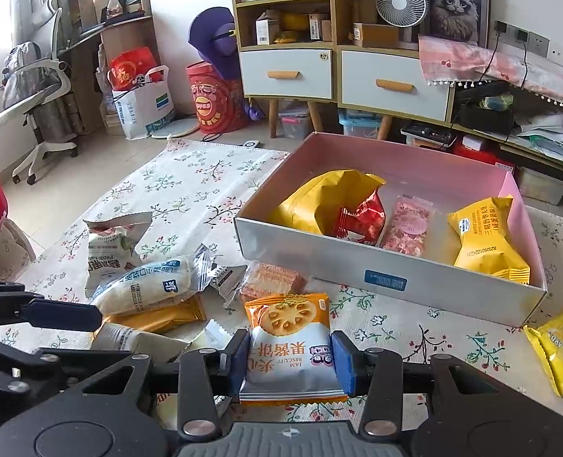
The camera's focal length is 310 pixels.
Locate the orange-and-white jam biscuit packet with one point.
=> 288,344
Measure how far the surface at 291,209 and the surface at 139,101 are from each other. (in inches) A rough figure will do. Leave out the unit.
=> 60
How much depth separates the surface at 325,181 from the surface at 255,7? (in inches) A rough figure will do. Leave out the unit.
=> 28
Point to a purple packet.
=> Not in the image.
